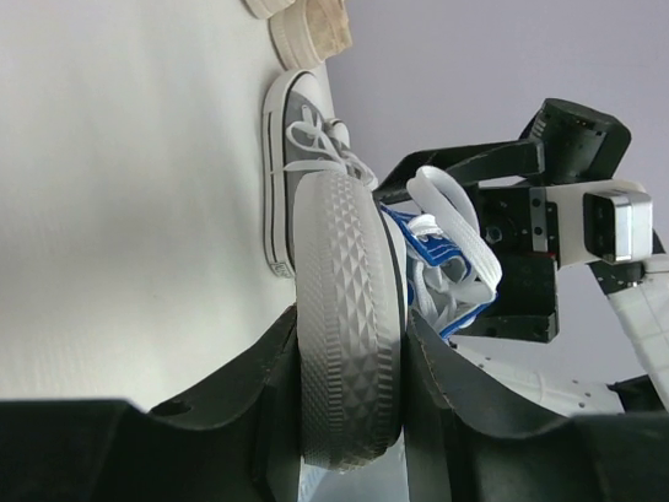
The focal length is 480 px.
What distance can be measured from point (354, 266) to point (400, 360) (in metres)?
0.028

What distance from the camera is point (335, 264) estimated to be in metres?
0.116

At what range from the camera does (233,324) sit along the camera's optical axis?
1.394ft

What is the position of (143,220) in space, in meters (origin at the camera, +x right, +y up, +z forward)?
(-0.132, 0.021, 0.335)

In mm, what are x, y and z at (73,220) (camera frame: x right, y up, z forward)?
(-152, 18, 281)

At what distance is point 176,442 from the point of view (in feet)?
0.127

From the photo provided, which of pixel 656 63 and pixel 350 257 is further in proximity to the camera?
pixel 656 63

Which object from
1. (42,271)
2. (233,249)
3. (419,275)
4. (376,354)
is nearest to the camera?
(376,354)

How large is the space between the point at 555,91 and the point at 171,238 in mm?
632

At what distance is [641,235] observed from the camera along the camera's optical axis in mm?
286

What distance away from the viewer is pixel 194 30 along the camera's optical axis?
42.6 centimetres

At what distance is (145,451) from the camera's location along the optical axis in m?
0.034

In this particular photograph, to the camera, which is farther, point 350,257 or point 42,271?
point 42,271

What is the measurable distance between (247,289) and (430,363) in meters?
0.372

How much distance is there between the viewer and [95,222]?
0.969 feet

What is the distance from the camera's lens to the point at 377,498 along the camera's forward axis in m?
0.721

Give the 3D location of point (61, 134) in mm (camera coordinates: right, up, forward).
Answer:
(-158, 67, 281)

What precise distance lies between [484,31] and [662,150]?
1.060 ft

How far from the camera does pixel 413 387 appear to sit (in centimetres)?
8.3

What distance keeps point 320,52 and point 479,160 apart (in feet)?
1.160

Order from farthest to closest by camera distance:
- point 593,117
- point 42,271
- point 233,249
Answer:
point 233,249 → point 593,117 → point 42,271

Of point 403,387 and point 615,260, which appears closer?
point 403,387

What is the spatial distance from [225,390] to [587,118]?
0.363m
